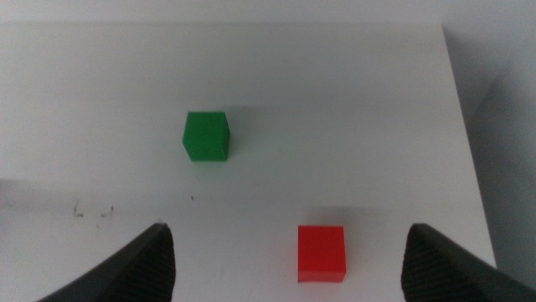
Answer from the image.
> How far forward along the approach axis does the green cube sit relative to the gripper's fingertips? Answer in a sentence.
The green cube lies ahead of the gripper tips, along the gripper axis, by 13.5 in.
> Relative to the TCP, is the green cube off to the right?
no
